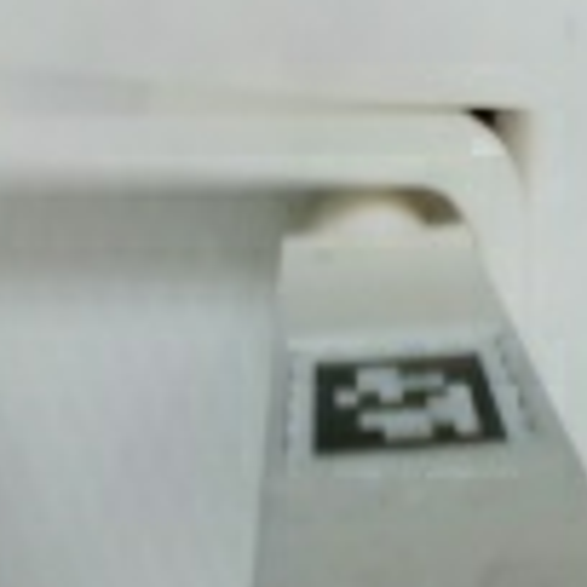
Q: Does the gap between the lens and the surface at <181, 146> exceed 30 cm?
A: no
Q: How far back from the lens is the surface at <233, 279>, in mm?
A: 182 mm
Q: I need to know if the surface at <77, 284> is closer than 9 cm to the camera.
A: no
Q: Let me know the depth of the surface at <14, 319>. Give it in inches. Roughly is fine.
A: 7 in
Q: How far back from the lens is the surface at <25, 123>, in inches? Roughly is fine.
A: 6 in
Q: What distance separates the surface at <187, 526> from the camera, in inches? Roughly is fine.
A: 7 in
